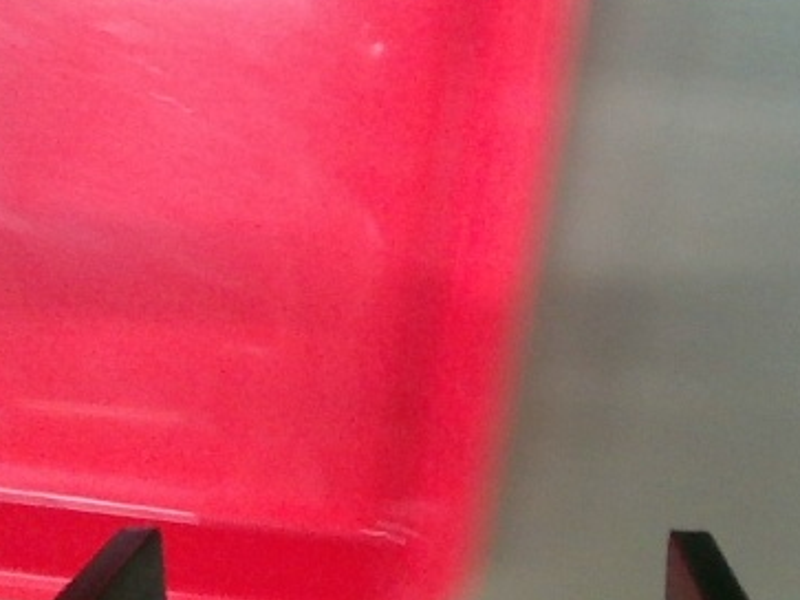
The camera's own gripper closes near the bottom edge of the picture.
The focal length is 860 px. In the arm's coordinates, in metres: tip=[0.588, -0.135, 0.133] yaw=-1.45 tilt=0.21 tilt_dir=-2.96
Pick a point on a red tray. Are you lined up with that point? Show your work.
Red tray: pixel (206, 67)
Where the gripper would land: (433, 326)
Error right in the picture ≈ -0.068 m
Error up in the picture ≈ 0.088 m
Picture right, in the arm's axes = (cos(yaw), sin(yaw)) = (cos(-1.45), sin(-1.45)) = (0.121, -0.993)
Picture up, in the arm's axes = (-sin(yaw), cos(yaw)) = (0.993, 0.121)
Move = error right * picture right + error up * picture up = -0.068 * (0.121, -0.993) + 0.088 * (0.993, 0.121) = (0.079, 0.078) m
Goal = tip + move = (0.588, -0.135) + (0.079, 0.078) = (0.667, -0.057) m
Length of the move = sqrt(0.079^2 + 0.078^2) = 0.111 m
Lined up (within 0.02 m)? 0.111 >= 0.02, so no
